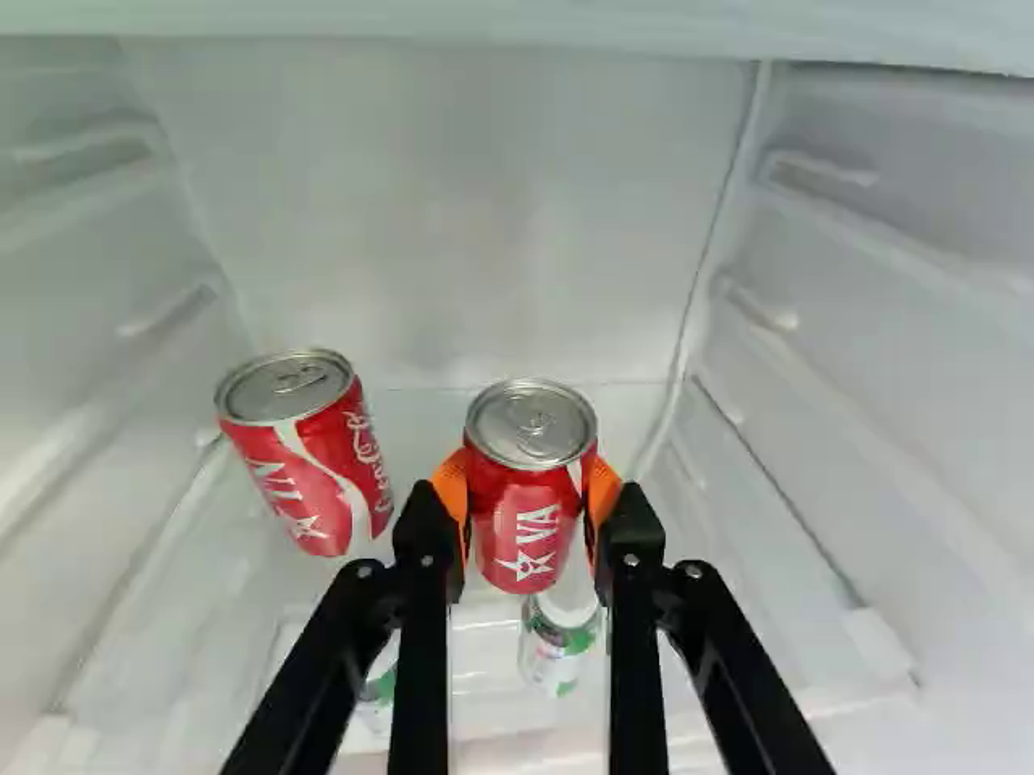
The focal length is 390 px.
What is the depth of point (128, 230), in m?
0.209
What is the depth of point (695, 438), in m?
0.364
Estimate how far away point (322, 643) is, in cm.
10.0
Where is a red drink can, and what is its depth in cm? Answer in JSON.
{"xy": [529, 431], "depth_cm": 16.8}
